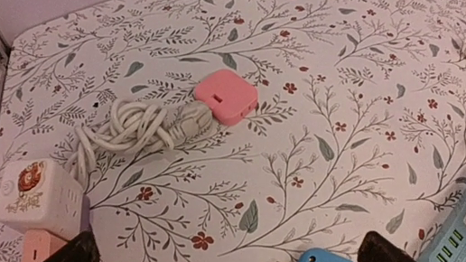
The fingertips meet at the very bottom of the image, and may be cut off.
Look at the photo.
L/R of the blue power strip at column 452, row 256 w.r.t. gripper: Right.
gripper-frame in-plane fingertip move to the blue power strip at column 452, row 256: 20cm to the right; 13cm down.
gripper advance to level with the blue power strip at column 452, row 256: 6cm.
